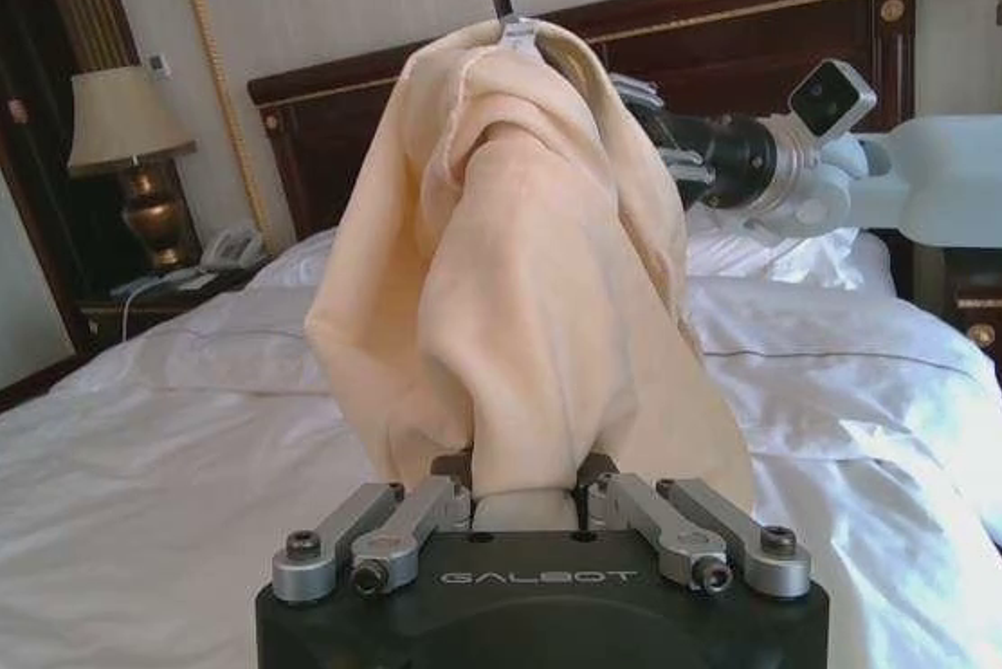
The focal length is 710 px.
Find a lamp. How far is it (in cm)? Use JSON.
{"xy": [128, 134], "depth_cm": 239.6}
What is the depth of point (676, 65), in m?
1.789
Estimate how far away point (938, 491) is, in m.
0.751
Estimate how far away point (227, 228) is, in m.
2.581
